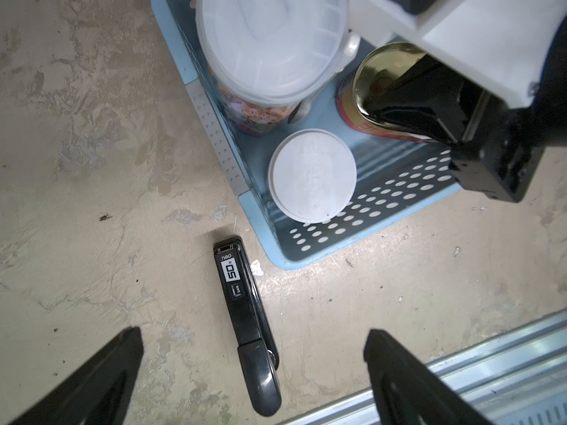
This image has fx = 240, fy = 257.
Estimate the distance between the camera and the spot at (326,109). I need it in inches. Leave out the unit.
9.7
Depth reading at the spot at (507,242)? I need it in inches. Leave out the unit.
11.8
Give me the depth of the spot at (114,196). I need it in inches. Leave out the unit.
9.0
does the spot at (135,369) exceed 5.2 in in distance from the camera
no
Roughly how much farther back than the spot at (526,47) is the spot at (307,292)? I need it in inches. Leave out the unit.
6.8
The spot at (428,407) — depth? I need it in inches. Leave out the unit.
2.7
